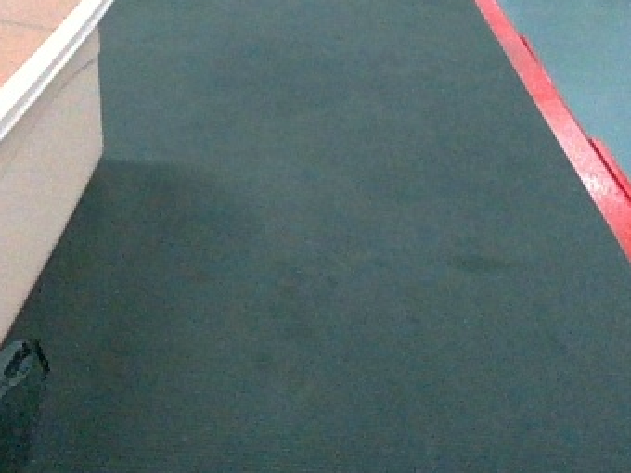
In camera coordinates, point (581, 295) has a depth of 18.2 inches.
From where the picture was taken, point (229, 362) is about 15.9 inches away.
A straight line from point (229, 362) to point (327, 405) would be 2.3 inches long.
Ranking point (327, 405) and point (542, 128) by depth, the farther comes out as point (542, 128).
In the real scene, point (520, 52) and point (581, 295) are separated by 17.1 inches, point to point.
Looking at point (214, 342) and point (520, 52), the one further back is point (520, 52).
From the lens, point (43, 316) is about 16.8 inches away.
